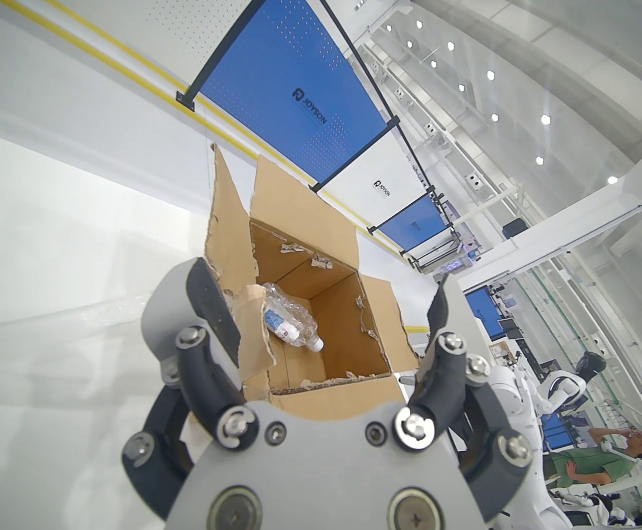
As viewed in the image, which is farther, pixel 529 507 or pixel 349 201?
pixel 349 201

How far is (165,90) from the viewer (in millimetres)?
1568

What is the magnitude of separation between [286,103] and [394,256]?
3265 mm

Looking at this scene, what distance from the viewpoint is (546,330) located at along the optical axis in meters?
5.630

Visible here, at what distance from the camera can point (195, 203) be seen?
4.442 ft

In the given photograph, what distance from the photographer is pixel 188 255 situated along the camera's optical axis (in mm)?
422

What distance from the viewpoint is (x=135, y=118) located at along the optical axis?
1.292 meters

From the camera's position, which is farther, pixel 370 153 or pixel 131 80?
pixel 370 153

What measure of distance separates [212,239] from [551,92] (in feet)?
22.494

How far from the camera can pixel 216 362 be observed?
3.06 inches

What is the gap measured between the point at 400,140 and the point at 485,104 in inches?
186.35

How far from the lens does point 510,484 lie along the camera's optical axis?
54 mm

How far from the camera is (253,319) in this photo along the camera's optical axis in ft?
0.512

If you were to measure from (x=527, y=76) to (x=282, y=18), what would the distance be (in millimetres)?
5739

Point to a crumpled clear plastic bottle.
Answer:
[290, 321]

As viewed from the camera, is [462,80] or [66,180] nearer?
[66,180]

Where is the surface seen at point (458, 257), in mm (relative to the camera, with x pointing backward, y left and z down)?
(-5658, -3141, -203)

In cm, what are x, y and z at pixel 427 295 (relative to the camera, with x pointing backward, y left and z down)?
(-480.3, -203.1, 59.5)
